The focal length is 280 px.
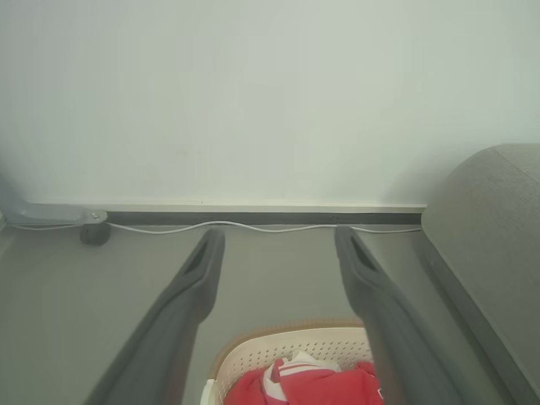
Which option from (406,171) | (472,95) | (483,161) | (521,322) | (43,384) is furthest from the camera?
(406,171)

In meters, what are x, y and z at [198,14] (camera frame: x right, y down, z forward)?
(-0.114, -0.301, 0.451)

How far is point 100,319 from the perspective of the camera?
523 mm

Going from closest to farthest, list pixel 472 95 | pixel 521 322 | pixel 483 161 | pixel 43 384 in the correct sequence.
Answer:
pixel 521 322
pixel 43 384
pixel 483 161
pixel 472 95

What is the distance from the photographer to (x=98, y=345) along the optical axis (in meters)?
0.484

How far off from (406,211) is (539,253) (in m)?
0.412

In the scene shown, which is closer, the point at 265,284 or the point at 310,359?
the point at 310,359

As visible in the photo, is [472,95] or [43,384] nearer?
[43,384]

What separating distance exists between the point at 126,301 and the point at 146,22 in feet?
1.671

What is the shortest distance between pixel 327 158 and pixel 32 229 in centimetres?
74.0

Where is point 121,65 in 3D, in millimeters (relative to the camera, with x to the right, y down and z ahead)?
(-255, -237, 490)

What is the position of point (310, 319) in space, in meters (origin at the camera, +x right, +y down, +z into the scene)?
(0.083, 0.235, 0.531)

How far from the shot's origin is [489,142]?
64.7 centimetres

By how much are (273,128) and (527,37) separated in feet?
1.738

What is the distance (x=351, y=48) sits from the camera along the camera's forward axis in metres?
0.495

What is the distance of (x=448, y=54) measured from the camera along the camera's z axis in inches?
20.03

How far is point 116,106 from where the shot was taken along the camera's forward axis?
1.760ft

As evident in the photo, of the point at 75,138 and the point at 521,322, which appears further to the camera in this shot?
the point at 75,138

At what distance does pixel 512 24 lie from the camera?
47.5cm

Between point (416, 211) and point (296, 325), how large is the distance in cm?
58.4

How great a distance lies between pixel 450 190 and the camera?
1.805 feet

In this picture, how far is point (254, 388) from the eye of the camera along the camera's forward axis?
372mm

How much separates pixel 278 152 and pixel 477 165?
0.406 metres
